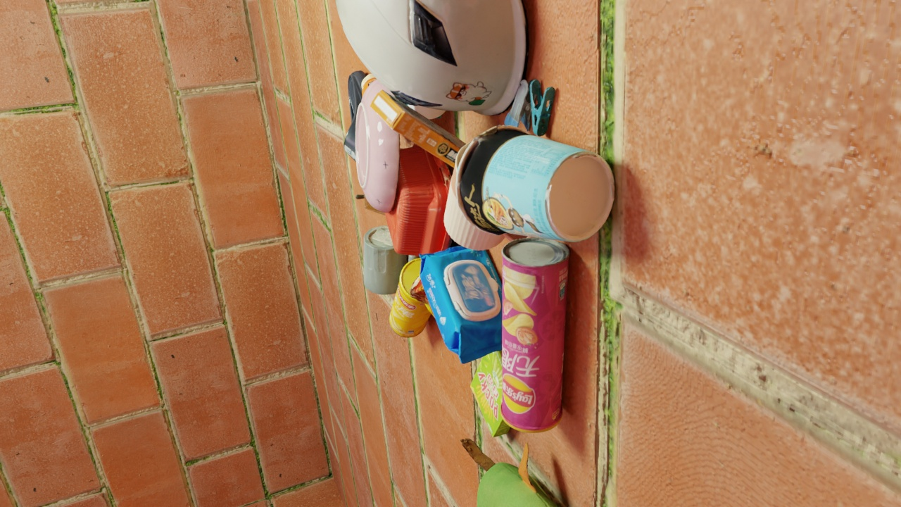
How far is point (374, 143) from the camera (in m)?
0.906
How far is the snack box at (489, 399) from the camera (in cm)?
88.7
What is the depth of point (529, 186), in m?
0.538
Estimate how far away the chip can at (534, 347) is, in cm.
70.0
